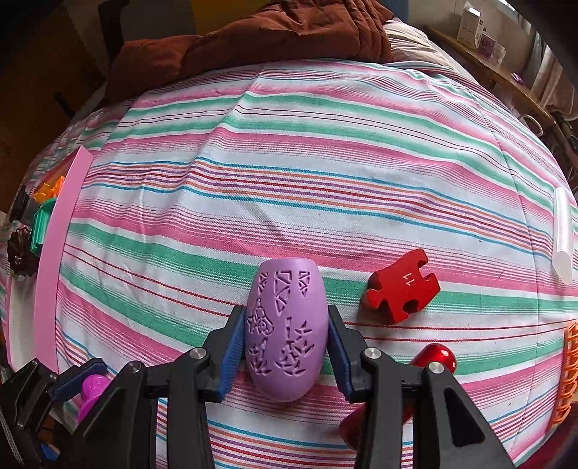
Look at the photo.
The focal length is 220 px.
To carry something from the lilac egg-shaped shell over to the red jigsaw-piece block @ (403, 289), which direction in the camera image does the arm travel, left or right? right
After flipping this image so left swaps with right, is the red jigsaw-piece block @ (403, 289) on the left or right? left
